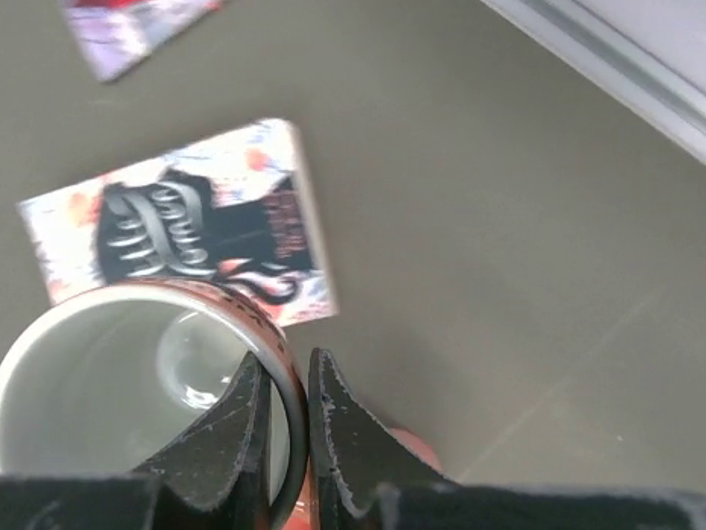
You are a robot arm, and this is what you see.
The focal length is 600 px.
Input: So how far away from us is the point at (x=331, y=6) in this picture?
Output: 39 cm
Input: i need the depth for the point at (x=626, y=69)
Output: 35 cm
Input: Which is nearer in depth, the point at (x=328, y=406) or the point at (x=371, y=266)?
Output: the point at (x=328, y=406)
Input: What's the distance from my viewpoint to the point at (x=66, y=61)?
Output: 44 cm
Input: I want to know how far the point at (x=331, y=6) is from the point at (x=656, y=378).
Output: 30 cm
